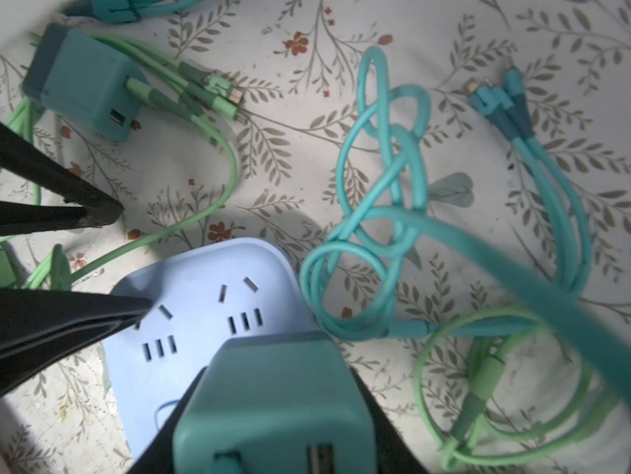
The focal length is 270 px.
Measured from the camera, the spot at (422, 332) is 143 mm away.
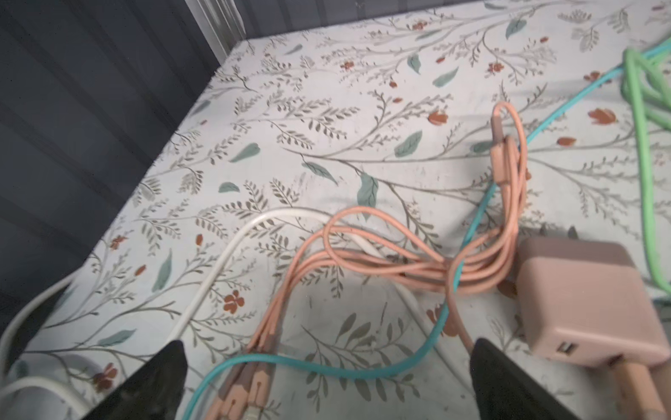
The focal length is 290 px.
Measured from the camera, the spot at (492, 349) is 90 mm away.
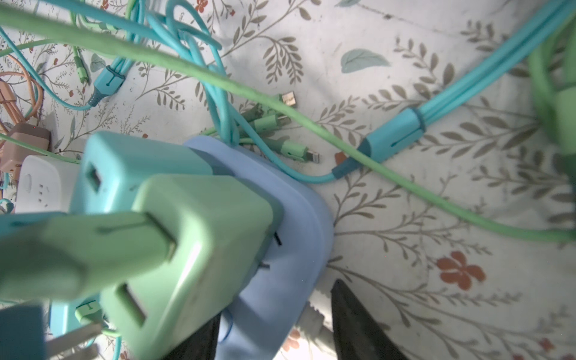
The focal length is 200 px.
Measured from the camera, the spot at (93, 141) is 60 mm away.
